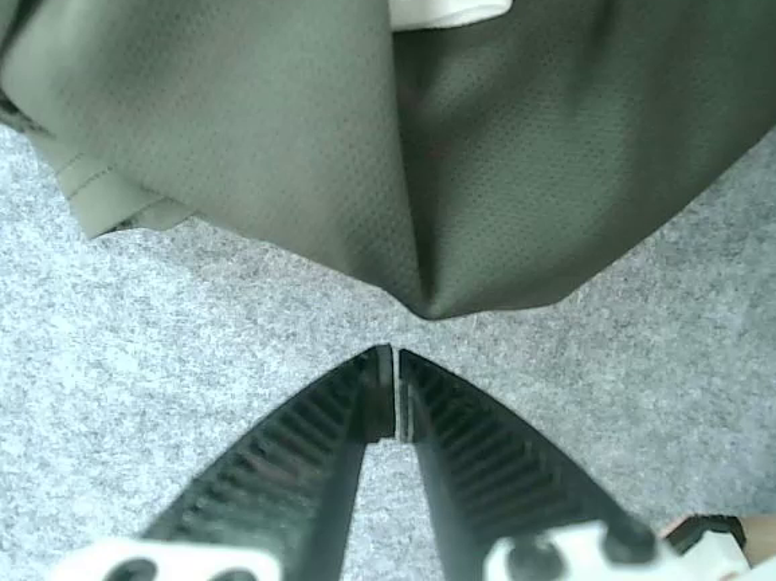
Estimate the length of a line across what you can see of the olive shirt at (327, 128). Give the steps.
Actual size ≈ 13.7 cm
Endpoints: (40, 128), (771, 128)
Size in pixels = 771 - 40 = 731 px
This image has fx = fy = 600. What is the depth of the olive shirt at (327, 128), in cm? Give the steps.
Distance from the camera = focal length × actual size / size in pixels = 600 × 13.7 / 731 = 11.2 cm
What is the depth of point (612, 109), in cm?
11.6
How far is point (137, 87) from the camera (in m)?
0.10
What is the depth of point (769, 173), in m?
0.18
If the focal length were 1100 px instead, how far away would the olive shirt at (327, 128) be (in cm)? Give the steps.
Distance from the camera = focal length × actual size / size in pixels = 1100 × 13.7 / 731 = 20.6 cm
